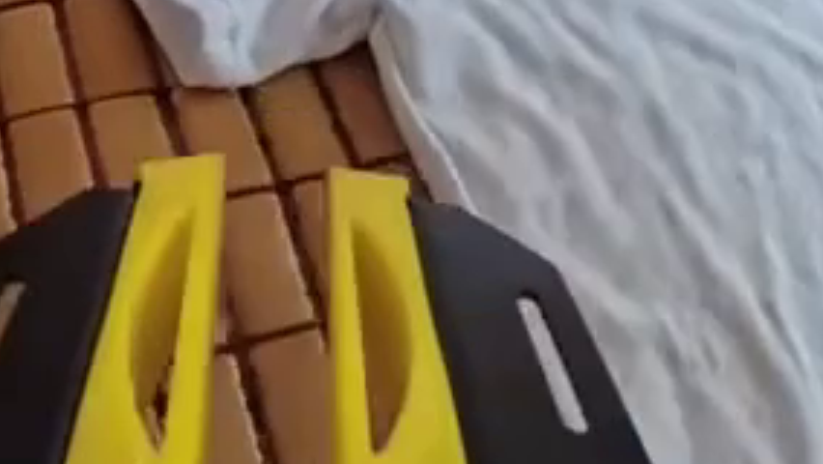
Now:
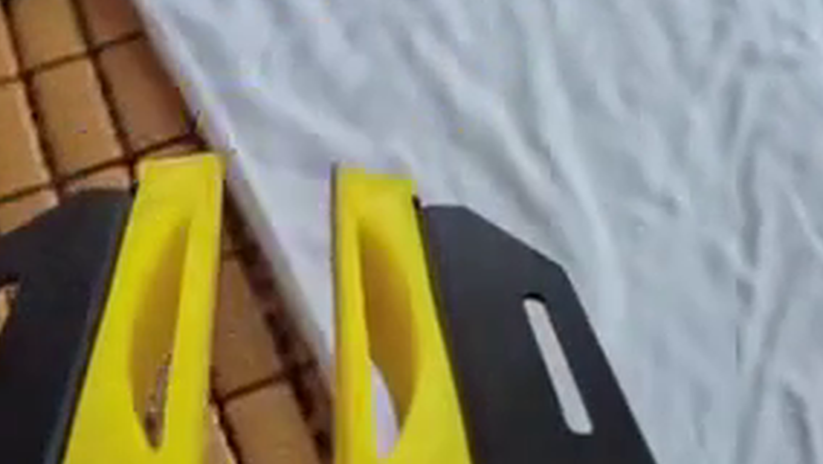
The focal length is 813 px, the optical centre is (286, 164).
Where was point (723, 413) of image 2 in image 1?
out of view
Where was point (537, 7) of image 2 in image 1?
[764, 170]
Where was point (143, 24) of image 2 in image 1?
[410, 148]
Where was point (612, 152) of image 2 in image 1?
out of view
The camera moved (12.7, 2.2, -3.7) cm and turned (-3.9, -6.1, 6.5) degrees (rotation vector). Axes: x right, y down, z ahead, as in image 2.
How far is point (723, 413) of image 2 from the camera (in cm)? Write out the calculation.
In image 1: out of view, so can't triangulate
Estimated depth ≈ 26.7 cm
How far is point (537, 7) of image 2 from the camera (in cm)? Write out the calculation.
In image 1: (764, 170)
Lens distortion: too large to triangulate
Estimated depth ≈ 32.1 cm
